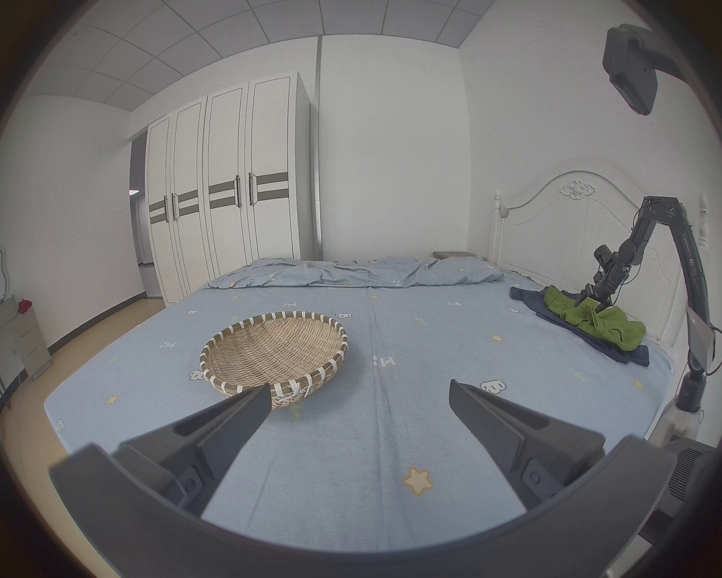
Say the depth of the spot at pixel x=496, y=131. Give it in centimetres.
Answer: 111.3 cm
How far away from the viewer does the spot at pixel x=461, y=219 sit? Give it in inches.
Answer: 73.1 in
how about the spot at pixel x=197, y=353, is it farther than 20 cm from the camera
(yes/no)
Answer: yes
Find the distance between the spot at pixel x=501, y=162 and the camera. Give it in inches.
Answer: 46.0 in
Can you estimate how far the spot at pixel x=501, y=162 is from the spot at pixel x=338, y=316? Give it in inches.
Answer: 67.5 in
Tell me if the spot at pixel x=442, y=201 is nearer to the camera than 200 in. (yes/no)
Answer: yes
